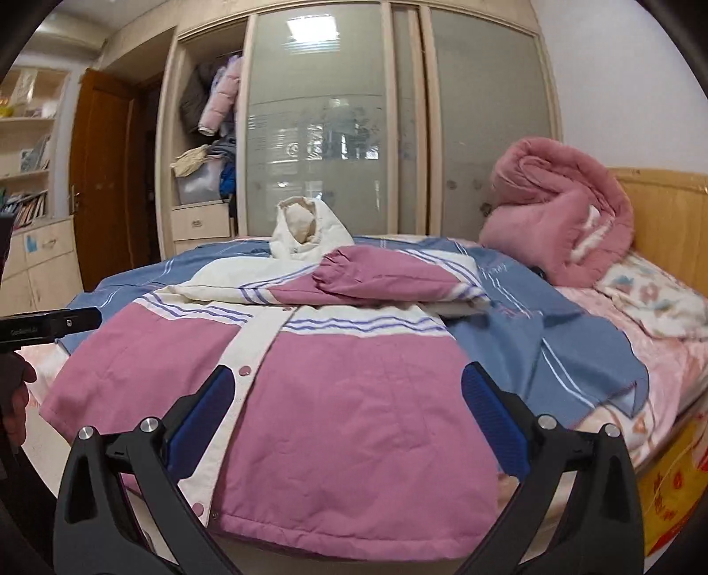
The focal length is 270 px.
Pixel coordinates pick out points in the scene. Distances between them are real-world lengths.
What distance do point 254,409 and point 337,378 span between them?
9.1 cm

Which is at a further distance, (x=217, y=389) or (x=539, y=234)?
(x=539, y=234)

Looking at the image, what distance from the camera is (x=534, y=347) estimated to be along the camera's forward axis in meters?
0.287

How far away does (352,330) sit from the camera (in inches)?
14.03

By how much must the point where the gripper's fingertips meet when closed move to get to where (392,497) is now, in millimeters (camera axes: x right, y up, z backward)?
(33, -131, -40)

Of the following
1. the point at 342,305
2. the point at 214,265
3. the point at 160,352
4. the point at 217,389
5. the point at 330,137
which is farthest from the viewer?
the point at 330,137

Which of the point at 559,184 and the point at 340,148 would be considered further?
the point at 340,148

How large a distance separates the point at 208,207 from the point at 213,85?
0.848m

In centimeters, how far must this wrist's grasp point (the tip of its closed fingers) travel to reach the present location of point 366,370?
15.7

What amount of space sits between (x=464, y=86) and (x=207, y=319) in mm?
1539

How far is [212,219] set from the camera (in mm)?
1398

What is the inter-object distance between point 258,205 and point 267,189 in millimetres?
97

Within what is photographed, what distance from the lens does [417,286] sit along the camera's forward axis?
40.0 centimetres

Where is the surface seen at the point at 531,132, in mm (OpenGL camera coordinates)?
(1021, 879, -1092)

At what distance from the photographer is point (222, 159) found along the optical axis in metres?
1.302

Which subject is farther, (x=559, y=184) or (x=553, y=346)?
(x=559, y=184)

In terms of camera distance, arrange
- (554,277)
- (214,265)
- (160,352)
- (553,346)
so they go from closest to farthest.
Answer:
(160,352)
(553,346)
(214,265)
(554,277)

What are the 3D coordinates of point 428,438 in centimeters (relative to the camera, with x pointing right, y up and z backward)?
(6.8, -13.0, -20.5)

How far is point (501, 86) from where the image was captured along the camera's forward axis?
3.350 ft

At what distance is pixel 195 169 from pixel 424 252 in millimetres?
1460

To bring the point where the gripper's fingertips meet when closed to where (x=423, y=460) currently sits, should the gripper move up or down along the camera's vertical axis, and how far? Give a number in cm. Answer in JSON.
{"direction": "down", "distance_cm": 10.7}

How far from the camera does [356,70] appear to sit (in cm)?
106.1

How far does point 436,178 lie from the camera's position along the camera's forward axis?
123.2cm

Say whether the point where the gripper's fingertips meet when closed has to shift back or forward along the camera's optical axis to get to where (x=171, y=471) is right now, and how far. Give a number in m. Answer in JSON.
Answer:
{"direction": "back", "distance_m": 0.077}

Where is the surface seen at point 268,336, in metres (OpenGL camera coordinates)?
(-0.107, -0.062, -0.341)

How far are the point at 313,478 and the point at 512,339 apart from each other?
299 millimetres

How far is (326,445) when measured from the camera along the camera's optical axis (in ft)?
0.685
